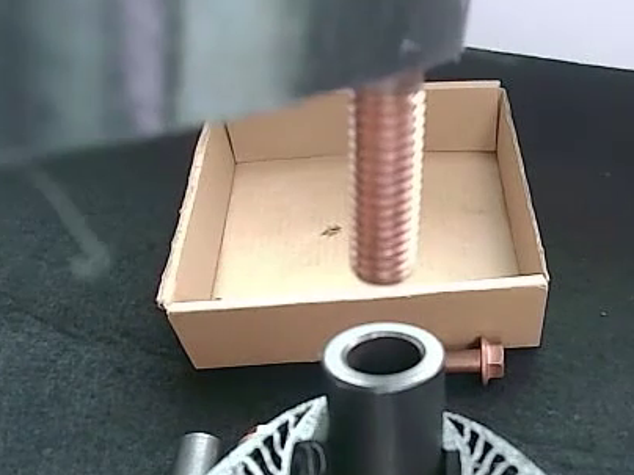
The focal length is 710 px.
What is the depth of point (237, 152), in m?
0.403
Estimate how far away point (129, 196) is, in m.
0.394
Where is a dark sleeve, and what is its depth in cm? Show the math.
Location: (383, 442)
Endpoints: (327, 442), (443, 442)
Size in pixels = 443 - 327 = 116 px
Real size ≈ 1.9 cm
Depth = focal length · real size / size in pixels = 710 · 1.9 / 116 = 11.6 cm
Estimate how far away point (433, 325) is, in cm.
29.6
